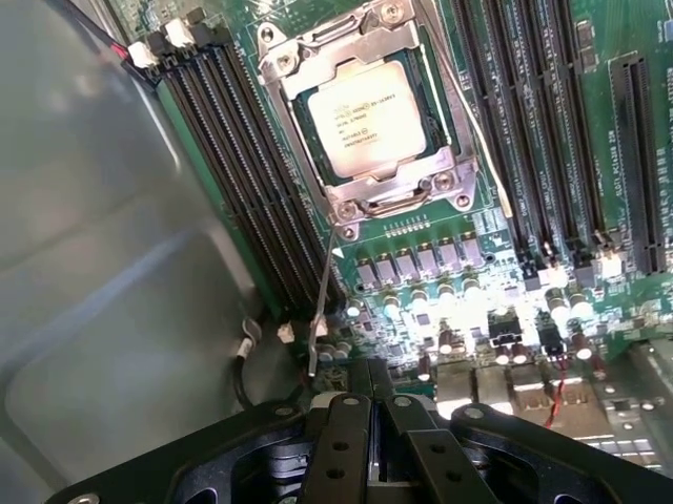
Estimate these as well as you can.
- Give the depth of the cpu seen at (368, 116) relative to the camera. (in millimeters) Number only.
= 172
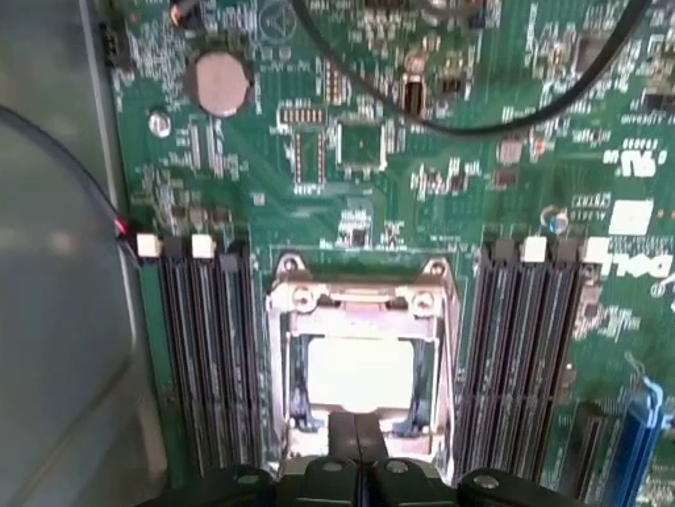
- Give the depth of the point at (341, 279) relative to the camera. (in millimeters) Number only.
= 203
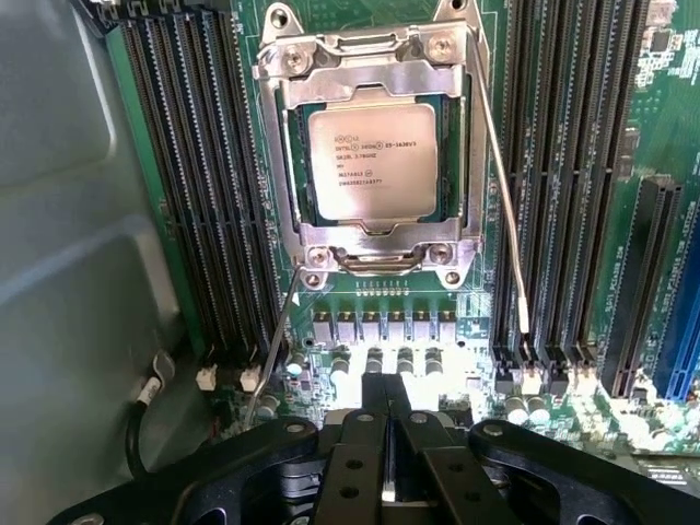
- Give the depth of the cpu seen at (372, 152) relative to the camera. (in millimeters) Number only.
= 146
